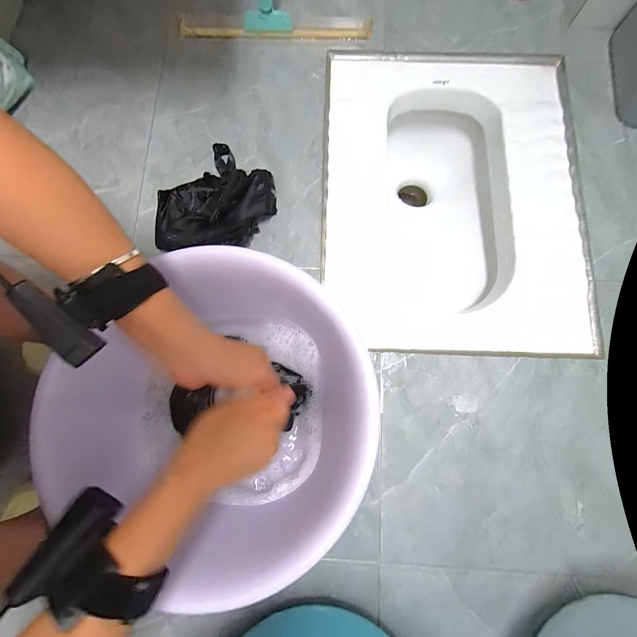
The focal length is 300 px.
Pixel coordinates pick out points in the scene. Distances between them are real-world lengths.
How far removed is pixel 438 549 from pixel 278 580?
0.772ft

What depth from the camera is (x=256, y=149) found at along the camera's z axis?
0.515m

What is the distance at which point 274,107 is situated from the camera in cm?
52.1

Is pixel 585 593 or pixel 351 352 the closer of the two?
pixel 351 352

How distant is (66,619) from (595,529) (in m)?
0.573

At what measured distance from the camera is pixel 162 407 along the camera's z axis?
422mm

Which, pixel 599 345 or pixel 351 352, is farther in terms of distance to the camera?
pixel 599 345

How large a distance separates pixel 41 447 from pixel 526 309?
670mm

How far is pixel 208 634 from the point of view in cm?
38.8

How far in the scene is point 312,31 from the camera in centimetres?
54.5

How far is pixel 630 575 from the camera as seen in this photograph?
0.389 meters

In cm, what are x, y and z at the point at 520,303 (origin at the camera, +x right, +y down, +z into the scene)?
(31.1, -2.4, 46.5)

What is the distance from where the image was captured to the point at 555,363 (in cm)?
43.7

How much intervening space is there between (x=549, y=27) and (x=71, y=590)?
983 millimetres

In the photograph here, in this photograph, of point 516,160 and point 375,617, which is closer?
point 375,617

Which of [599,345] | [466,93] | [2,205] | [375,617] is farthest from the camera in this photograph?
[466,93]

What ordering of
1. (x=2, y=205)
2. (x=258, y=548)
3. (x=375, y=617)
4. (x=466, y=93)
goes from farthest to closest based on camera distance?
(x=466, y=93) → (x=375, y=617) → (x=258, y=548) → (x=2, y=205)

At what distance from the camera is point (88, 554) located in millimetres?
214

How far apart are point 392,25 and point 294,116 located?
0.927 feet

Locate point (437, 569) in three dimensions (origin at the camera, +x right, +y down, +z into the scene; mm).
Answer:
(155, 328, 394)

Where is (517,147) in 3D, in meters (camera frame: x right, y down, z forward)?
(0.351, -0.302, 0.531)

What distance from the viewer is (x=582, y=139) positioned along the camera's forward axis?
513mm

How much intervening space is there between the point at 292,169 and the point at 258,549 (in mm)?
529
